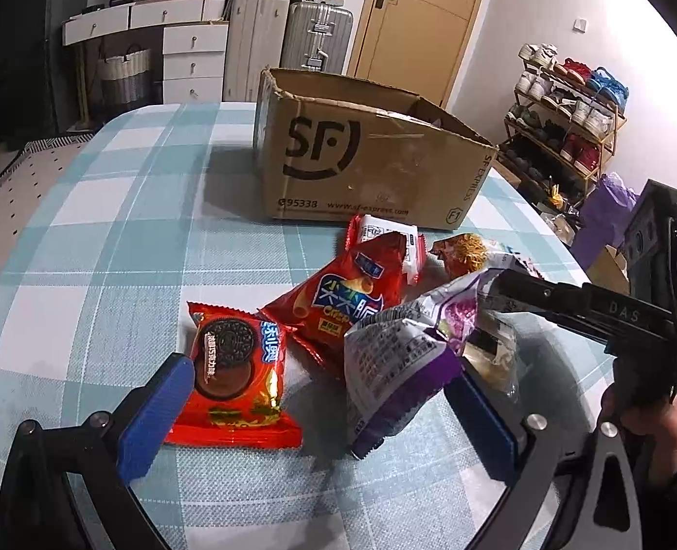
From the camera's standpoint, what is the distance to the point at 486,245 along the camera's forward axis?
0.213m

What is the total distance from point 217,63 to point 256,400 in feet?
5.621

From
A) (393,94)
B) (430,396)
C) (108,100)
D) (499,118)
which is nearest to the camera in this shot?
(430,396)

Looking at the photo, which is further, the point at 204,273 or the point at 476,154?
the point at 476,154

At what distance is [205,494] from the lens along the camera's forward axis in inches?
4.15

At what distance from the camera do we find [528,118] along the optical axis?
132.4 centimetres

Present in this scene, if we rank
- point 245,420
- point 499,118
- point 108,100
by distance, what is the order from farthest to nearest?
point 499,118 > point 108,100 > point 245,420

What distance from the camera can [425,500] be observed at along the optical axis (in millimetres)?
126

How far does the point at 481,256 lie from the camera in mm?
207

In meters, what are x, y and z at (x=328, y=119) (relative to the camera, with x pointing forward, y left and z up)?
(0.186, 0.006, 0.106)

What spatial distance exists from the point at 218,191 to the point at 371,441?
24.8cm

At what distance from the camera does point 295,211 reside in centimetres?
23.8

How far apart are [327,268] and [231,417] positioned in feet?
0.312

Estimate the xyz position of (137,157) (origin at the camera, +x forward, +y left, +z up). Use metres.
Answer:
(0.278, 0.238, 0.140)

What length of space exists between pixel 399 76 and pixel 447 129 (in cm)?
225.4

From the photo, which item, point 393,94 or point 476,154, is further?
point 393,94

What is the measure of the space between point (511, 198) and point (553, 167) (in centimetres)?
142.3

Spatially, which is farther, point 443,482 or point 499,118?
point 499,118

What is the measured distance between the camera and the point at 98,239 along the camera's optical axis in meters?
0.188

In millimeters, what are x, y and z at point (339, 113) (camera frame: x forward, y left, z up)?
(183, -2, 110)

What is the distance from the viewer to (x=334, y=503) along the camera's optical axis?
0.388 feet

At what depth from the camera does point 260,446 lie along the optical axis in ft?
0.400

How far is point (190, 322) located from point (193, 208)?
0.120m
